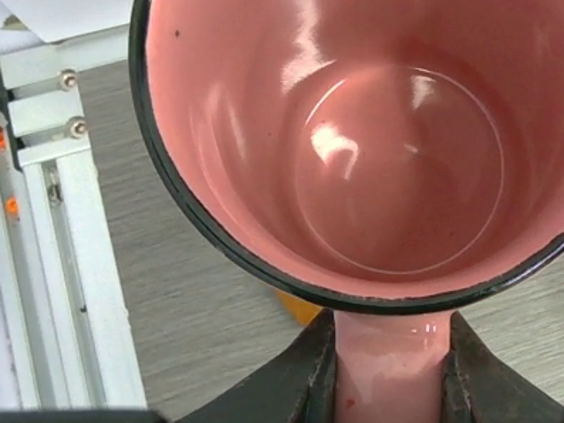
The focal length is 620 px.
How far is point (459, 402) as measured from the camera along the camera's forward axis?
0.083 metres

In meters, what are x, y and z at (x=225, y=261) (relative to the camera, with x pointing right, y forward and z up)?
(-0.028, 0.328, -0.026)

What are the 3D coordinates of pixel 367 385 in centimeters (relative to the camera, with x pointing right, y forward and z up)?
(1.5, 10.5, -3.0)

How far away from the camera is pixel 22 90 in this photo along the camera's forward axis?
0.389 metres

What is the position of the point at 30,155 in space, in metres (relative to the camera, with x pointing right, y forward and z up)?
(-0.137, 0.377, 0.031)

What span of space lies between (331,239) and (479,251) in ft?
0.113

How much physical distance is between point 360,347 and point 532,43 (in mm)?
70

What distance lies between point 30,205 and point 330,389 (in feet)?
0.998

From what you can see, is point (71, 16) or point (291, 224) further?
point (71, 16)

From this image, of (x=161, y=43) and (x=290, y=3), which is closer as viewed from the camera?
(x=161, y=43)

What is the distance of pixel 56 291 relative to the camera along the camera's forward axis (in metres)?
0.352

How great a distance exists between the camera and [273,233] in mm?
125

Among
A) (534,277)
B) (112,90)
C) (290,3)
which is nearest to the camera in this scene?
(290,3)

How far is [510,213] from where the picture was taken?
0.422ft

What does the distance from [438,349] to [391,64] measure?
0.072 meters

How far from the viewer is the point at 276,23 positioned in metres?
0.130

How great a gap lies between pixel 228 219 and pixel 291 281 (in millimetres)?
18

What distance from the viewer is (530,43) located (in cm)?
12.0

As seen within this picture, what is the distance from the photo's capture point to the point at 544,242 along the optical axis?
8.7 cm

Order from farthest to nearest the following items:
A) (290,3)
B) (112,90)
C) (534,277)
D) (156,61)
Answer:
(112,90)
(534,277)
(290,3)
(156,61)

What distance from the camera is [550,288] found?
0.983 feet

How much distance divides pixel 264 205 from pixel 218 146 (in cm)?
1.8

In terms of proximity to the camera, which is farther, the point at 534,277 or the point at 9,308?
the point at 9,308
